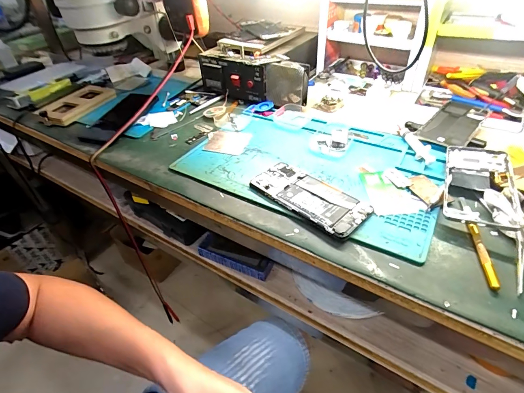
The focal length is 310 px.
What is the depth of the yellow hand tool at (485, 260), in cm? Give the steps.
Opposite edges: (471, 222), (496, 291)
Real span across the line of sight ~ 7.8 cm
Apparent span = sqrt((496 - 471)**2 + (291 - 222)**2) = 73 px
Depth = focal length * real span / apparent span = 310 * 7.8 / 73 = 33.1 cm
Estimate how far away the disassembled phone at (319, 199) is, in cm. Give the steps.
Opposite edges: (259, 174), (360, 224)
Real span across the line of sight ~ 15.1 cm
Apparent span = sqrt((360 - 259)**2 + (224 - 174)**2) = 113 px
Depth = focal length * real span / apparent span = 310 * 15.1 / 113 = 41.4 cm
